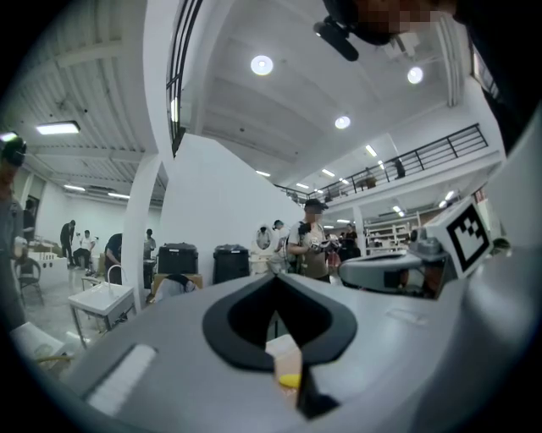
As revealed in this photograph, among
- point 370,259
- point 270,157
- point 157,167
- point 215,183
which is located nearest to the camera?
point 370,259

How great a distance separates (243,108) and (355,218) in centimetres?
607.3

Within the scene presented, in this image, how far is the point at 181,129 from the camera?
2523 mm

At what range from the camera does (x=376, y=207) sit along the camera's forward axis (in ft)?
15.06

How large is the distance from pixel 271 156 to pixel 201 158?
195.82 inches

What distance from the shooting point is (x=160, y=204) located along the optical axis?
12.066 ft

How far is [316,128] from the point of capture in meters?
4.95

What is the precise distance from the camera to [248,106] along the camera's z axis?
4071 millimetres

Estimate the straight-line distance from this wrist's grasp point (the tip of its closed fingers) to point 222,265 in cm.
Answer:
199.1

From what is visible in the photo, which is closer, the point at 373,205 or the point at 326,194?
the point at 373,205

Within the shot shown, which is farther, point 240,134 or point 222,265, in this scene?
point 240,134

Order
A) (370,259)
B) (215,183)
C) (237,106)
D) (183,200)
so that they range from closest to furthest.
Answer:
(370,259)
(183,200)
(215,183)
(237,106)

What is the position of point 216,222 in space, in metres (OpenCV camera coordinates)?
(-1.147, 0.264, 2.519)

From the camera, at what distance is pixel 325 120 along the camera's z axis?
14.545ft

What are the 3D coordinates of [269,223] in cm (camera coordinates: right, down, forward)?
(-4.7, 35.0, 326.9)

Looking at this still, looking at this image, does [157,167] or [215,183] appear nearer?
[157,167]

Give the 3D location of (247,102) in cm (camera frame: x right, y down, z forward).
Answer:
(-90.0, -407.4, 392.8)

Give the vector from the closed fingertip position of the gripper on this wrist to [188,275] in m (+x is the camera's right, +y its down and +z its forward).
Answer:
(-1.106, 0.811, 1.291)

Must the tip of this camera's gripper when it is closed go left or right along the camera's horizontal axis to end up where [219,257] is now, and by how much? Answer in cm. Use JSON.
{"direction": "left", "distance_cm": 79.6}

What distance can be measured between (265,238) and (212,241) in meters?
1.26

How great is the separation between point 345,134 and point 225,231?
6297mm

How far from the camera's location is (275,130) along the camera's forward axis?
526.2 centimetres

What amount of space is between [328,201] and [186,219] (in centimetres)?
581.3

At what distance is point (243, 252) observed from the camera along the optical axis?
1972mm

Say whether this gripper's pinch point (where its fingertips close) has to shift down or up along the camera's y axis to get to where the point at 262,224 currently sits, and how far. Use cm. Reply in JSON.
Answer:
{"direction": "down", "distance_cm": 30.4}

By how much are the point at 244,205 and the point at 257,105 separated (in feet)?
13.37

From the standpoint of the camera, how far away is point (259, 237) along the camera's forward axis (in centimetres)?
301.5
